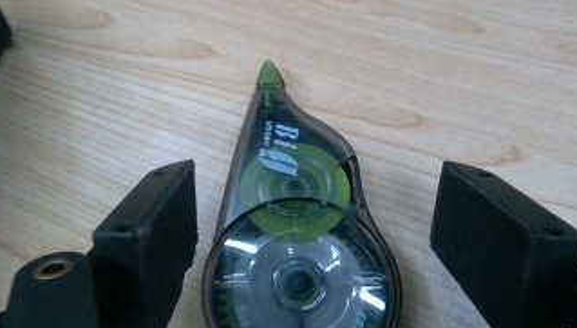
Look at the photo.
Q1. Quick check: how far is the surface at (x=35, y=57) from the correction tape roller at pixel (x=299, y=269)? Round it.
A1. 5 in

Q2. Estimate how far from the lens the surface at (x=543, y=49) is. Round it.
A2. 6 in

Q3. For this image, determine the depth of the correction tape roller at pixel (x=299, y=269). Round it.
A3. 4 in

Q4. What's the as-the-crow-flies distance from the surface at (x=371, y=203) to the surface at (x=543, y=49)? Round it.
A4. 4 in

Q5. Does the surface at (x=518, y=316) sit beyond the 1 in mark from the camera? True or false?
A5. true

Q6. The surface at (x=158, y=0) vs the surface at (x=371, y=203), which is nearer the lens?
A6. the surface at (x=371, y=203)

Q7. How far is the surface at (x=351, y=53) away from the surface at (x=518, y=316)? Round it.
A7. 4 in

